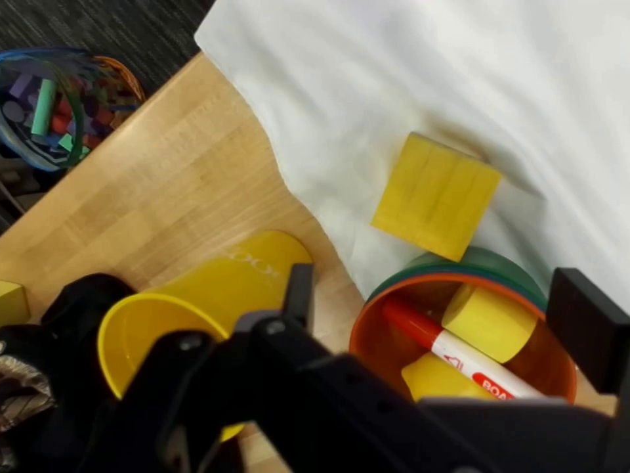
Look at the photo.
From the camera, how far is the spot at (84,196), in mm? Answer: Around 390 mm
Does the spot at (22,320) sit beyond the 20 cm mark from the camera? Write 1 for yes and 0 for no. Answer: 1
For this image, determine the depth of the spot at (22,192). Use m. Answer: Around 1.34 m
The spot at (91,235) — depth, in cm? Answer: Around 40 cm
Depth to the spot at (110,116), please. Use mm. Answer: Around 1360 mm
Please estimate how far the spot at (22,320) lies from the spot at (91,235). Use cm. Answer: Around 13 cm
